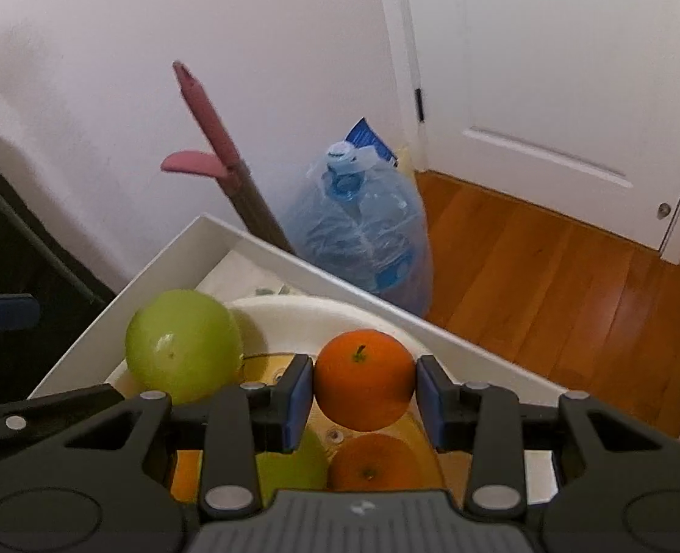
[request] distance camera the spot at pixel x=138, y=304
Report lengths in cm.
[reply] 24.9 cm.
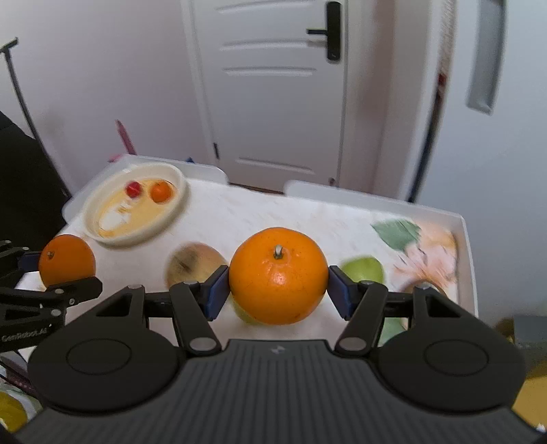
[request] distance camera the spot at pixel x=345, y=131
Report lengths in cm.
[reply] 116.4 cm.
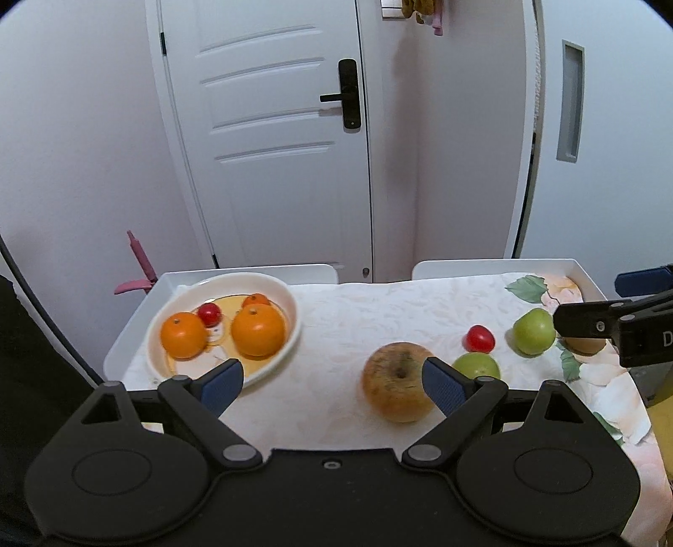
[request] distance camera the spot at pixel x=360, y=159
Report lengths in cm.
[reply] 113.7 cm.
